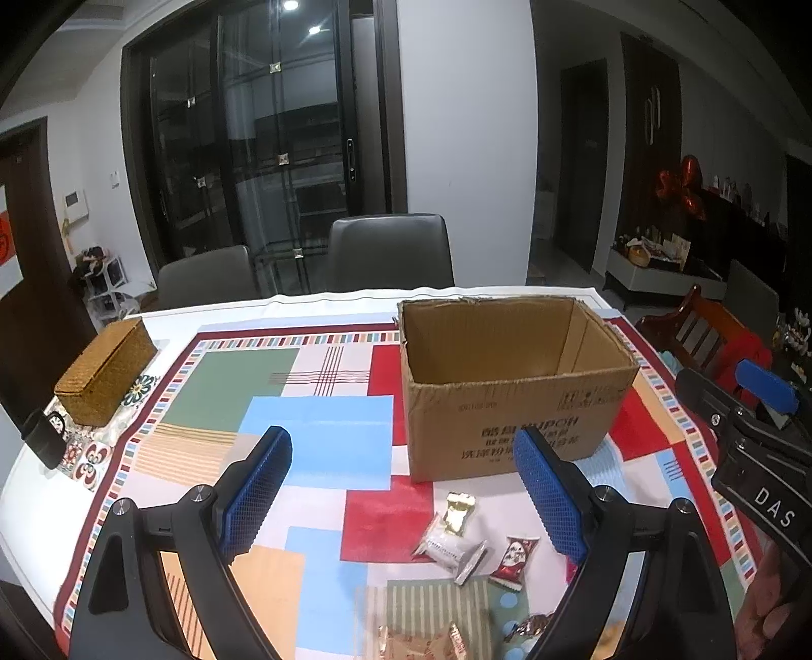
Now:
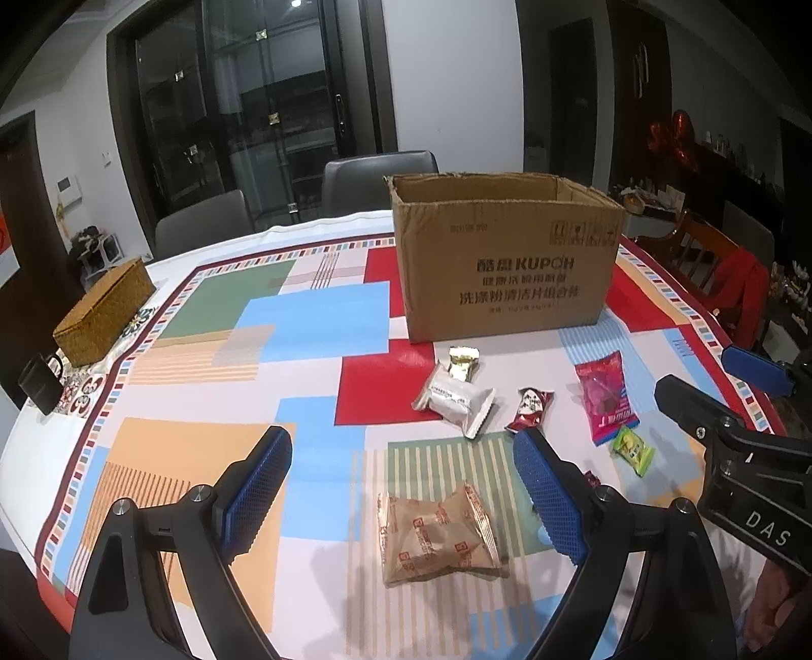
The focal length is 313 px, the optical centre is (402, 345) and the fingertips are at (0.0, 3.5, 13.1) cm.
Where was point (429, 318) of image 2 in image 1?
[431, 468]
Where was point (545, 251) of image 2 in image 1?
[551, 415]
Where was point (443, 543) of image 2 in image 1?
out of view
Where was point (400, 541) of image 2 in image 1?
out of view
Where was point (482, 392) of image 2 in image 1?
[472, 547]
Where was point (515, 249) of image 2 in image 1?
[521, 417]
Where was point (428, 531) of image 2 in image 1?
out of view
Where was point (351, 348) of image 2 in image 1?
[354, 480]
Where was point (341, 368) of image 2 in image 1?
[345, 503]
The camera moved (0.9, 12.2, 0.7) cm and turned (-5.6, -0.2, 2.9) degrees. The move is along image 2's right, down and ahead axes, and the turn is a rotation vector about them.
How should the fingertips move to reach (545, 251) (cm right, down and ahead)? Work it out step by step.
Same point in image 1: (551, 415)
Lens distortion: too large to triangulate
Estimated depth ~ 26.3 cm
Right of the camera ~ 13.5 cm
Down from the camera ~ -8.8 cm
From the fingertips = (right, down, depth) - fingertips = (13.5, -8.8, 26.3) - (0.0, 3.5, 13.1) = (13.5, -12.3, 13.2) cm
Would closing now pinch that exact spot? no
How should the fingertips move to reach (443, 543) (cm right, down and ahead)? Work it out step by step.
Same point in image 1: out of view, so can't triangulate
Estimated depth ~ 15.8 cm
Right of the camera ~ 2.4 cm
Down from the camera ~ 11.8 cm
From the fingertips = (right, down, depth) - fingertips = (2.4, 11.8, 15.8) - (0.0, 3.5, 13.1) = (2.4, 8.3, 2.7) cm
Would closing now pinch that exact spot? no
